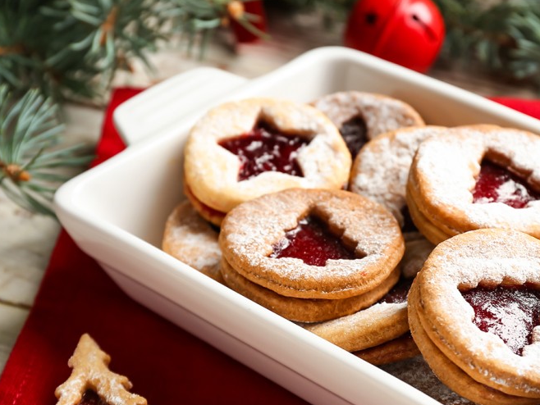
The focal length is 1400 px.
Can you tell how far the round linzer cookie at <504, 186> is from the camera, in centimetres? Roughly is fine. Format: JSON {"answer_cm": 48}
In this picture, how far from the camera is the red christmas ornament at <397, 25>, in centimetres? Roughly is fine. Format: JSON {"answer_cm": 58}
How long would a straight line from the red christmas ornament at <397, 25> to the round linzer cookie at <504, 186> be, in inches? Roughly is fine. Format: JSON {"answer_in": 5}
